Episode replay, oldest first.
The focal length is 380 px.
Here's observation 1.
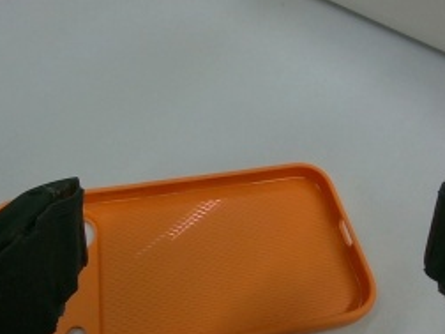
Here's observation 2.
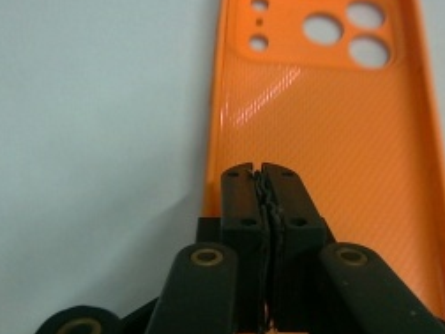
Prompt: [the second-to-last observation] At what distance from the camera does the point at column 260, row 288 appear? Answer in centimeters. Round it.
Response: Close to 15 cm.

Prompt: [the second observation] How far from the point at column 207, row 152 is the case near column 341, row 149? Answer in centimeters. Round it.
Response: About 5 cm apart.

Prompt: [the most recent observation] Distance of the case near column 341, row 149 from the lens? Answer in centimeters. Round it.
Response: Roughly 13 cm from the viewpoint.

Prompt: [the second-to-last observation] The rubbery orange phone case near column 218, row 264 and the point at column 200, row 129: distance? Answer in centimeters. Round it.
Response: Estimated: 8 cm.

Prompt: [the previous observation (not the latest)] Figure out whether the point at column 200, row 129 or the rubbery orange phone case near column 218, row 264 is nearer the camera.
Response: The rubbery orange phone case near column 218, row 264, by the look of it.

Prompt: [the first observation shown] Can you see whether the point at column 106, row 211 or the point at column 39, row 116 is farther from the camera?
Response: Looks like the point at column 39, row 116.

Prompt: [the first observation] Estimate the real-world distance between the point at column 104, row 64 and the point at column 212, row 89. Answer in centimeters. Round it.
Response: roughly 7 cm

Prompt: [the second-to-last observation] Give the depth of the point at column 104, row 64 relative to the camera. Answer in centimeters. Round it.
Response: Looks like 24 cm.

